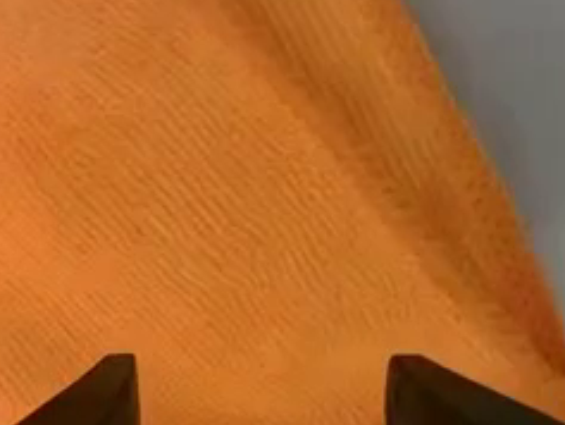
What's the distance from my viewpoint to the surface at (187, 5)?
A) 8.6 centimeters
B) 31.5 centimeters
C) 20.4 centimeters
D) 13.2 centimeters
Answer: D
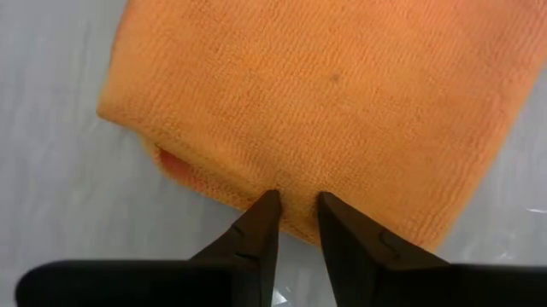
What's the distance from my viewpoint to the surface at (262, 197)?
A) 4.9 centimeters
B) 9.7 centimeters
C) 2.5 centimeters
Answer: B
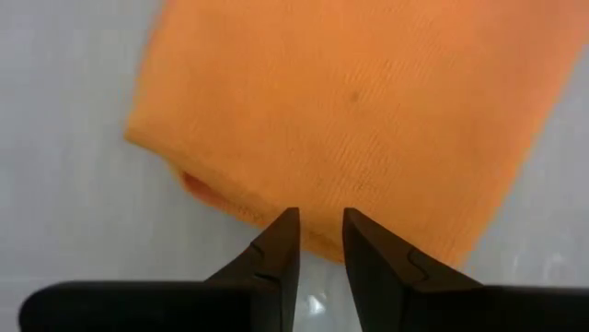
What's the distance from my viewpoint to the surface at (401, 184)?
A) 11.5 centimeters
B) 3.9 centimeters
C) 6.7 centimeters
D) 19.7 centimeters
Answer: A
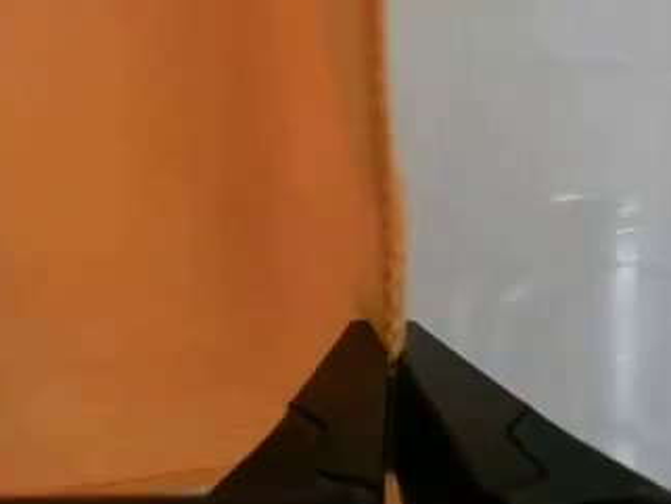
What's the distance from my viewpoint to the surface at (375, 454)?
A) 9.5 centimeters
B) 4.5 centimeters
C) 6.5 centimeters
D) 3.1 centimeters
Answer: C
